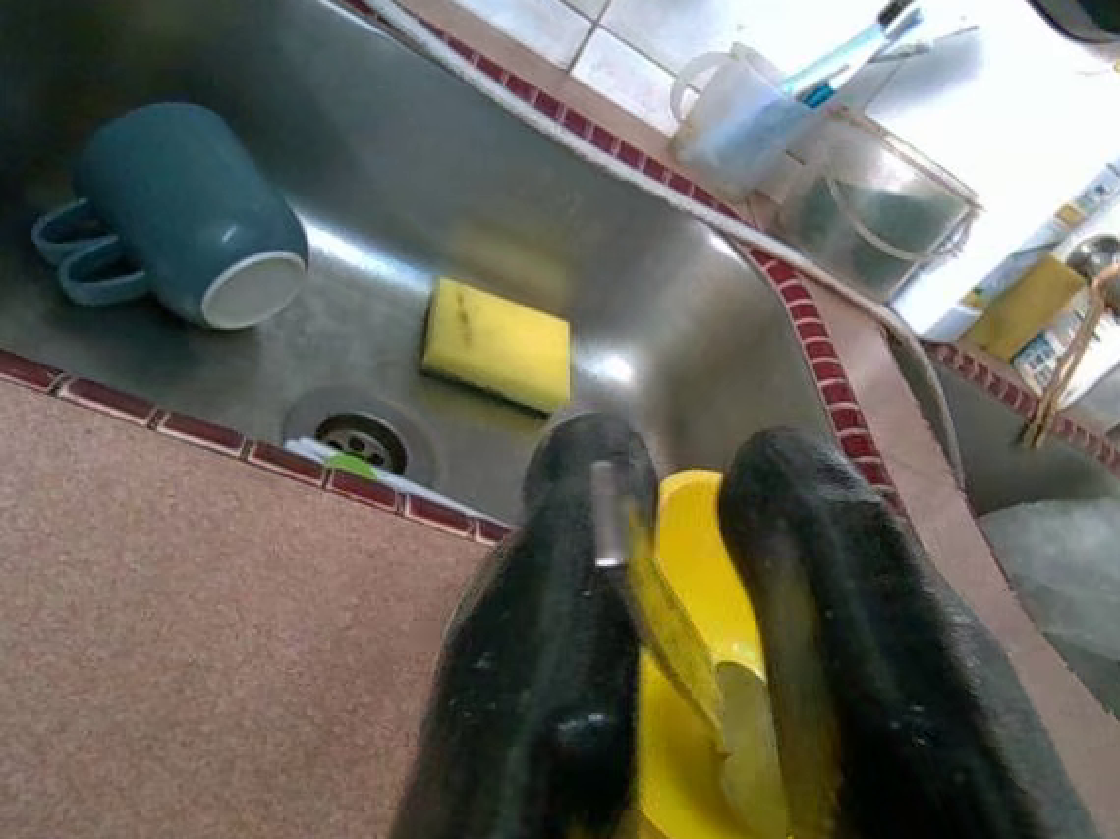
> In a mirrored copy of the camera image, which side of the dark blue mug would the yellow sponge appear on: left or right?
left
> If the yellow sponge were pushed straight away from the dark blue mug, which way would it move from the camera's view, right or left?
right
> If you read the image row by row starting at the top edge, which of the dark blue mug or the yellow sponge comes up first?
the dark blue mug
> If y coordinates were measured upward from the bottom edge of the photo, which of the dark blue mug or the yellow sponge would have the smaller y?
the yellow sponge
